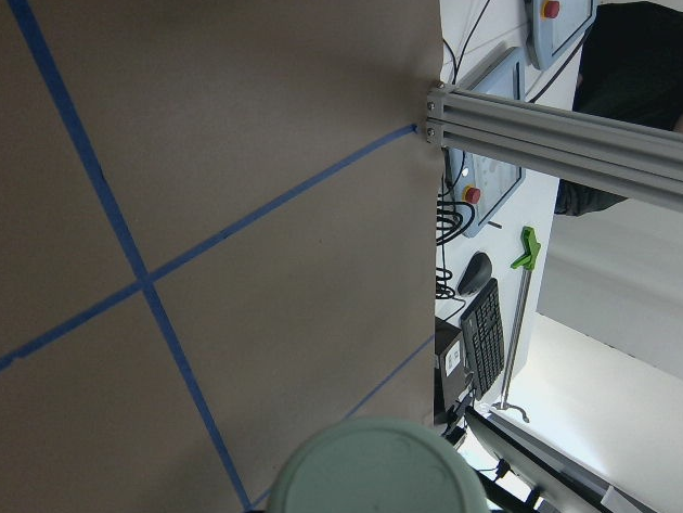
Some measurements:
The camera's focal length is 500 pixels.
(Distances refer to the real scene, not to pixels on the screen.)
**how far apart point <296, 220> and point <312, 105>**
11.3 cm

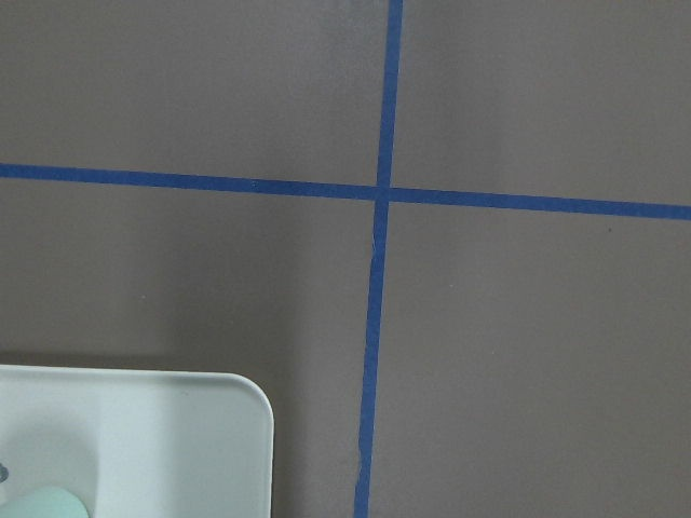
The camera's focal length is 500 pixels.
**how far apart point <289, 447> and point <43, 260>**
22.3 cm

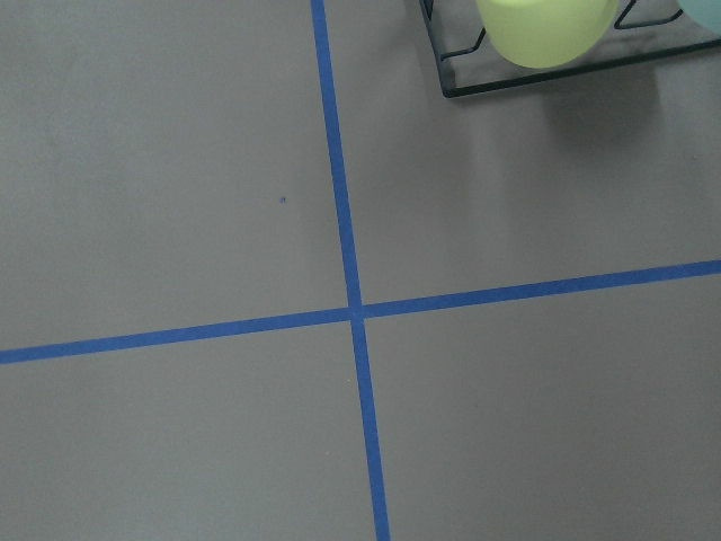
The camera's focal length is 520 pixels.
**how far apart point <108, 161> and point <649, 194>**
40.8 cm

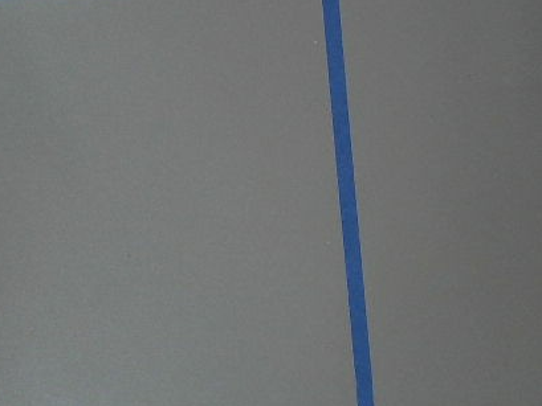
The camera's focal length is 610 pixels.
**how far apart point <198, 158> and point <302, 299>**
10.8 cm

